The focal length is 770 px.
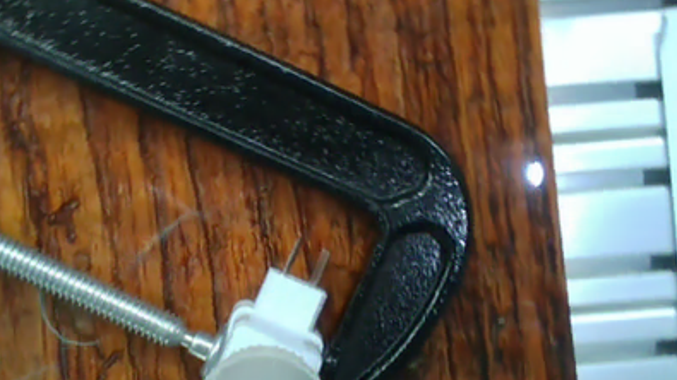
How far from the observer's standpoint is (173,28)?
32.8 cm

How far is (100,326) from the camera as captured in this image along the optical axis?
343 mm

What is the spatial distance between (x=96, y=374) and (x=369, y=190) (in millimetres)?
148

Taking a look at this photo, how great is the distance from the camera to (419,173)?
33.9 cm

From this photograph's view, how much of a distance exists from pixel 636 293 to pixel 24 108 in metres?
0.287

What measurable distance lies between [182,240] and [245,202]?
0.033m

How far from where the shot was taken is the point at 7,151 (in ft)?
1.102

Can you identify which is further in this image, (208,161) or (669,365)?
(669,365)

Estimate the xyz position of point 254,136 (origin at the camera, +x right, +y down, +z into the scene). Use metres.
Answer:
(-0.036, -0.023, 0.333)

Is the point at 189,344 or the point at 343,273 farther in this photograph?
the point at 343,273

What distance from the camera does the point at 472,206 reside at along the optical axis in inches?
13.50

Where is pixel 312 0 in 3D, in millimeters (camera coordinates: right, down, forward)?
(-11, -84, 344)

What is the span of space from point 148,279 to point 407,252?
11.6 centimetres

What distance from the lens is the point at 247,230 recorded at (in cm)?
34.6

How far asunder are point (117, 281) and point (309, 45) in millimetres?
137

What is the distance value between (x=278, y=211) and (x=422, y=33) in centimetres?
10.2

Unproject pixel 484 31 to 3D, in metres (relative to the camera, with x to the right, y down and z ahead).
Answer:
(0.064, -0.070, 0.350)

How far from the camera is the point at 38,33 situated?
32.4cm

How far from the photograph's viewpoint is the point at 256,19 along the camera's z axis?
1.122ft

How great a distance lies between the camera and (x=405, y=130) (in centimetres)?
33.7

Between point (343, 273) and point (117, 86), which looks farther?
point (343, 273)
